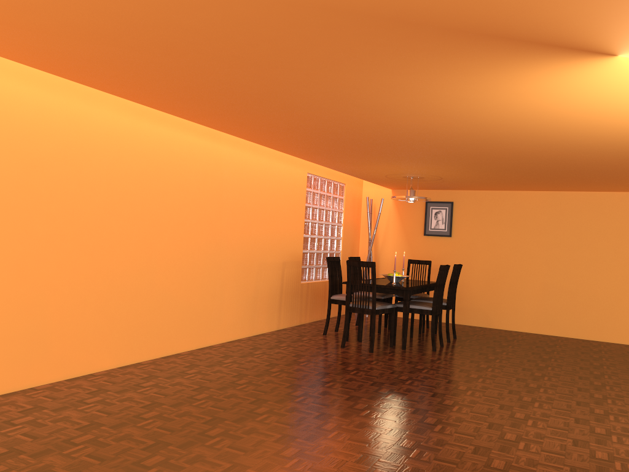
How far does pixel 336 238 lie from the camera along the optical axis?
22.8 ft

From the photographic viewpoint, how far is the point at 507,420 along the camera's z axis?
3.10m

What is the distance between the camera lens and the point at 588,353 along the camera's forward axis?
543 cm

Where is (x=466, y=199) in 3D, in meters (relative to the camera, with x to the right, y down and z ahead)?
(1.94, -0.47, 6.96)

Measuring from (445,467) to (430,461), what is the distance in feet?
0.24

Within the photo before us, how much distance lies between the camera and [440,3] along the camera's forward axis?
5.54 feet

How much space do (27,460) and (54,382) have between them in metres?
1.19

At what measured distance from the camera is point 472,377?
13.4 feet

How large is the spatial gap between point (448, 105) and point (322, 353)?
8.33ft

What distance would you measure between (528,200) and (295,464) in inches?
207

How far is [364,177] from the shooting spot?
629cm

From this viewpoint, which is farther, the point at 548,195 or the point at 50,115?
the point at 548,195

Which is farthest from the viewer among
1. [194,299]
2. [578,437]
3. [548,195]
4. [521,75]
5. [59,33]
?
[548,195]

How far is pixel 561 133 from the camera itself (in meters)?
3.38

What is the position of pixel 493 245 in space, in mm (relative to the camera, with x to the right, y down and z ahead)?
(2234, 119, 6797)

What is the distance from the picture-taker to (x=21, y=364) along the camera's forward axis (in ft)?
10.2

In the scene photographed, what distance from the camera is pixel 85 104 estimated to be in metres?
3.43

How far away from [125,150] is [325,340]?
2.63 metres

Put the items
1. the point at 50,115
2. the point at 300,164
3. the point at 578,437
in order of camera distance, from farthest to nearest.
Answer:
the point at 300,164 > the point at 50,115 > the point at 578,437

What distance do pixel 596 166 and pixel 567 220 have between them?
1998 millimetres

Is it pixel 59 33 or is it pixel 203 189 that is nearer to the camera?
pixel 59 33

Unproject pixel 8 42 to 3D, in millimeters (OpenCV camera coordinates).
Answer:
(-1292, -815, 2299)

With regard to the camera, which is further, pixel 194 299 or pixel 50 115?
pixel 194 299
